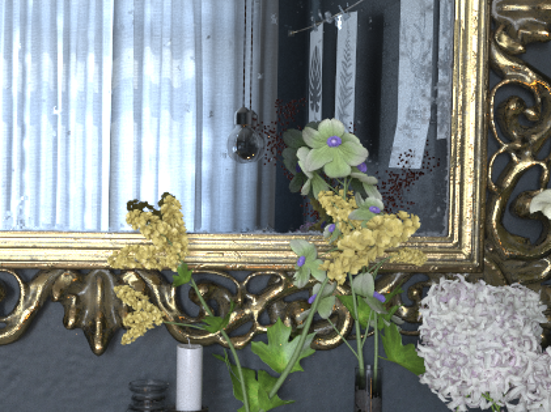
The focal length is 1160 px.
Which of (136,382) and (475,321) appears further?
(136,382)

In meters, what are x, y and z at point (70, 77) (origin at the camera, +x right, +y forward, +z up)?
(-0.22, 1.26, 0.14)

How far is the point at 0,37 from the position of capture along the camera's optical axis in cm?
125

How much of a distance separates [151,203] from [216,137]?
10 cm

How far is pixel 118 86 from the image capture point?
1.27 meters

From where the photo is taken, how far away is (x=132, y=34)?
1.27 metres

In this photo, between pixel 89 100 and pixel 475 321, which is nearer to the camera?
pixel 475 321

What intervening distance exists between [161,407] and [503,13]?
1.90ft

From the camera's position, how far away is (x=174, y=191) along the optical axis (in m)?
1.28

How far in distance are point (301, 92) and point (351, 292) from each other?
23 centimetres

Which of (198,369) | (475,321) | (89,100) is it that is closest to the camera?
(475,321)

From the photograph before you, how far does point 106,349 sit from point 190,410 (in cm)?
20

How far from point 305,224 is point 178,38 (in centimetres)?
25

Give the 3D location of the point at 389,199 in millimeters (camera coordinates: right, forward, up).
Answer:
(128, 1316, 7)

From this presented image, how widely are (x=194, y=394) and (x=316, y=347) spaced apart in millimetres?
207

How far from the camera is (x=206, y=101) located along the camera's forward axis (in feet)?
4.21

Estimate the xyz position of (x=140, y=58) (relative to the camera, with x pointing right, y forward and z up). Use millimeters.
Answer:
(-148, 1273, 163)

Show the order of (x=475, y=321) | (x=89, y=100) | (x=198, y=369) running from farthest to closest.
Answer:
(x=89, y=100), (x=198, y=369), (x=475, y=321)

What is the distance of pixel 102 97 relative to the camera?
1.27 meters

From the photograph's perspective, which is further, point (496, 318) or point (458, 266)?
point (458, 266)

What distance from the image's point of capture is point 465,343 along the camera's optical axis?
93 centimetres

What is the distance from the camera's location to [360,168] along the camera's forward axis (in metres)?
1.28

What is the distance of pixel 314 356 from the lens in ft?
4.38
